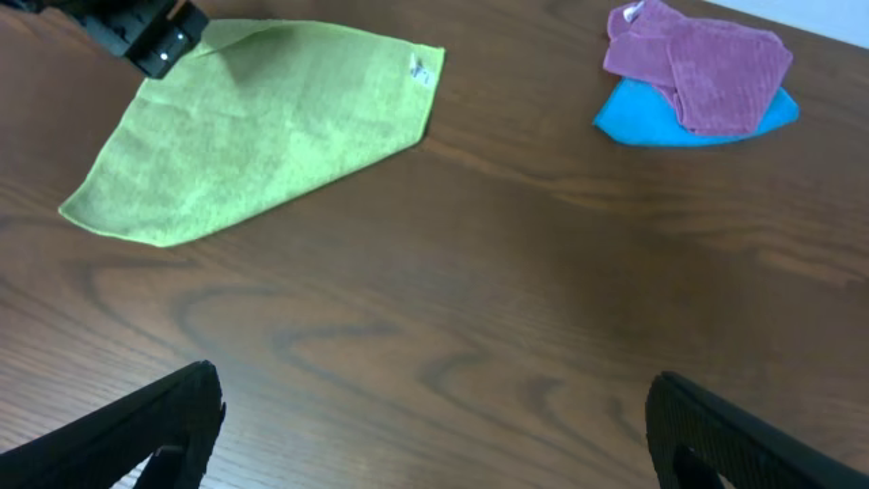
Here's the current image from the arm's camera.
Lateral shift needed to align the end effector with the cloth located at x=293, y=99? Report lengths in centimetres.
To be in line with the cloth located at x=293, y=99, the fingertips should slide 15.0 cm to the left.

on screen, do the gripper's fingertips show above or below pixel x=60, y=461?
The gripper's fingertips appear above pixel x=60, y=461 in the photo.

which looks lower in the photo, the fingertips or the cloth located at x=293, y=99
In the photo, the fingertips appear lower than the cloth located at x=293, y=99.

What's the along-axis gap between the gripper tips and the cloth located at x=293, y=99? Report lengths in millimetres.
Depth-wise, along the approach, the cloth located at x=293, y=99 lies in front of the fingers by 422 mm.

